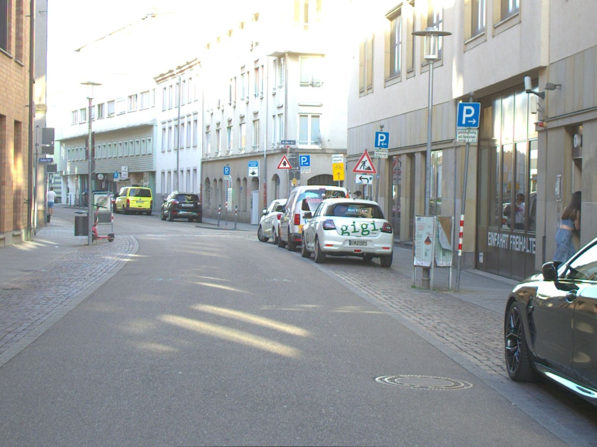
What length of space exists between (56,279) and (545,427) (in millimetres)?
14438

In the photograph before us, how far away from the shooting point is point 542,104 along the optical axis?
2300 centimetres

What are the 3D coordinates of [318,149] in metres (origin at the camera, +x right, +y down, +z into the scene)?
(0.74, -2.70, 46.75)

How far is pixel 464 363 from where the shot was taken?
1140cm

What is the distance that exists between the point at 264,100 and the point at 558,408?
56183 millimetres

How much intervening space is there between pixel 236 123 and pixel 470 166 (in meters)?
41.9

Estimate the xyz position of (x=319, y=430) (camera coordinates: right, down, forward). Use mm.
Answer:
(134, 1287, 7982)

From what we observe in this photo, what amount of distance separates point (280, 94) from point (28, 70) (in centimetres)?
2594

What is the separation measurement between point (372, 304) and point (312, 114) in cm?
4174

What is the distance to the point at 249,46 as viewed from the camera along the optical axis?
6821 centimetres

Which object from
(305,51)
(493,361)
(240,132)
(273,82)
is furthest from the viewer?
(240,132)

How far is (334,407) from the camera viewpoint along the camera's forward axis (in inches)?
346

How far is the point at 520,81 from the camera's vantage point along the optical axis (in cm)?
2747

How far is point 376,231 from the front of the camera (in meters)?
28.4

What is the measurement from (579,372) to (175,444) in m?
3.74

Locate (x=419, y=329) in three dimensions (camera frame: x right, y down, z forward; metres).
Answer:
(1.33, 1.16, 14.14)

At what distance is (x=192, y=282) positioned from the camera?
20275 mm

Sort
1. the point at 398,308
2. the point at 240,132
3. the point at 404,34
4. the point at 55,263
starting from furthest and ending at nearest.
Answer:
the point at 240,132, the point at 404,34, the point at 55,263, the point at 398,308

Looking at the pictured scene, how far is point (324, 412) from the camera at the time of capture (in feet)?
28.2

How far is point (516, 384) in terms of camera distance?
10.3 metres

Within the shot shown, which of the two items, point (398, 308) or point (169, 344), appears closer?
point (169, 344)

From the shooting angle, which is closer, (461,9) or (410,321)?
(410,321)
